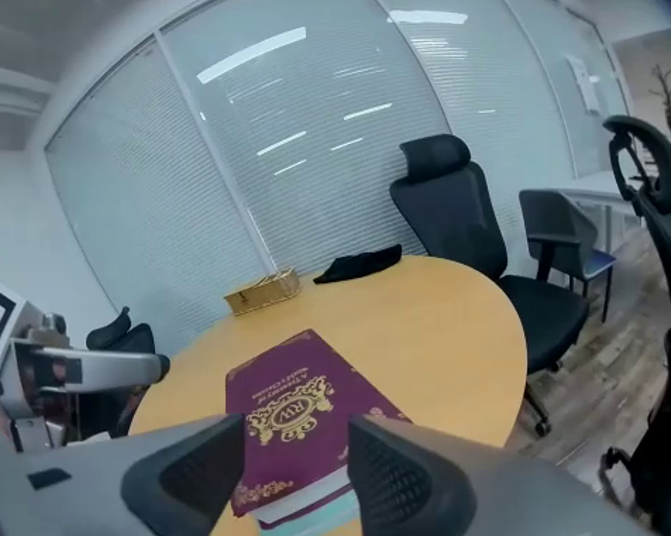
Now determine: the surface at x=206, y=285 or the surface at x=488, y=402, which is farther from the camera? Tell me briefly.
The surface at x=206, y=285 sits farther back.
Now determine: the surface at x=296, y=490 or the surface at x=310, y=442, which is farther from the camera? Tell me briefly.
The surface at x=310, y=442 sits farther back.
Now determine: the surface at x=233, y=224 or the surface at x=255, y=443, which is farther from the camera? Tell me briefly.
The surface at x=233, y=224 sits farther back.
